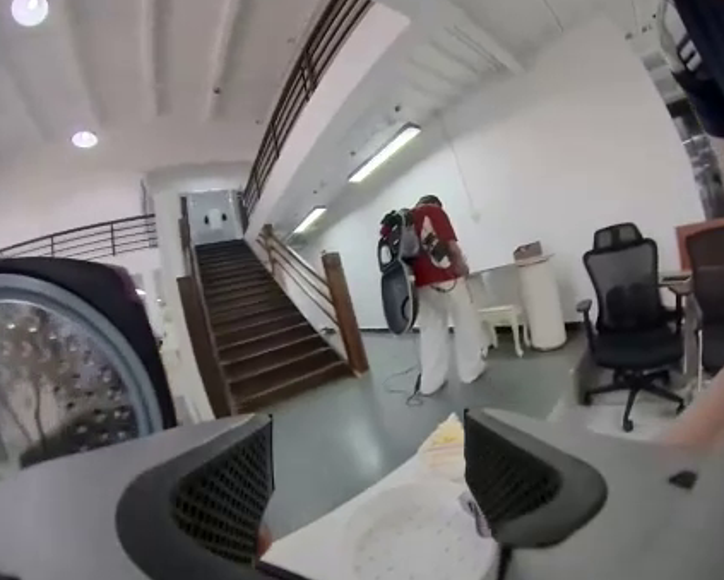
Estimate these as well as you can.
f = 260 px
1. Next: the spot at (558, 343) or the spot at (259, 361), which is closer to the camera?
spot at (558, 343)
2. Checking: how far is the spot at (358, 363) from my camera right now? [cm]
249
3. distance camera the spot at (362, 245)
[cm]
427
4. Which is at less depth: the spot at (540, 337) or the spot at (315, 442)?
spot at (315, 442)
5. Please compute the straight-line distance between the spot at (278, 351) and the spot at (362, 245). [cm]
229
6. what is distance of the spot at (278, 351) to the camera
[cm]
273
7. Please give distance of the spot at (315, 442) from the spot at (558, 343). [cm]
194
